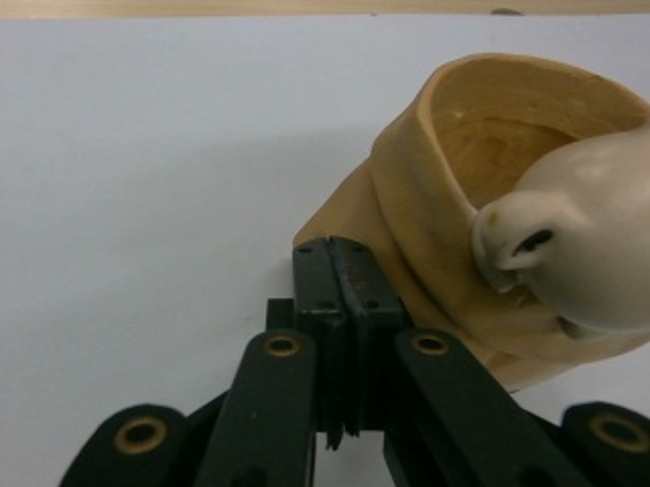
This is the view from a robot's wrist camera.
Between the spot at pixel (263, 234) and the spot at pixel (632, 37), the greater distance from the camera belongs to the spot at pixel (632, 37).
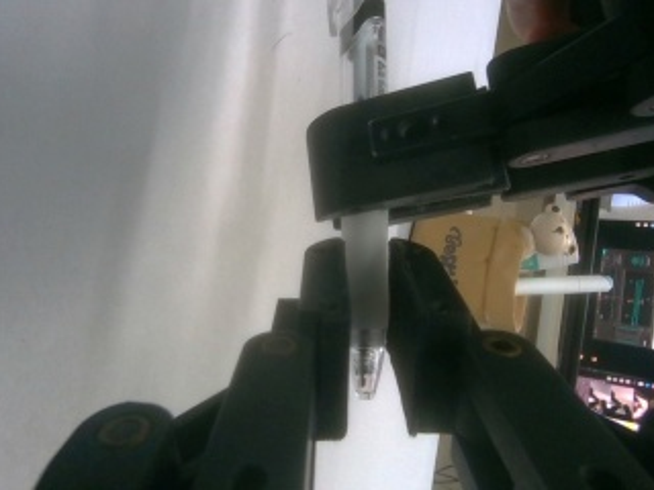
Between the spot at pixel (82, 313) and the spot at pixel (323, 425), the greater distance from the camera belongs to the spot at pixel (82, 313).
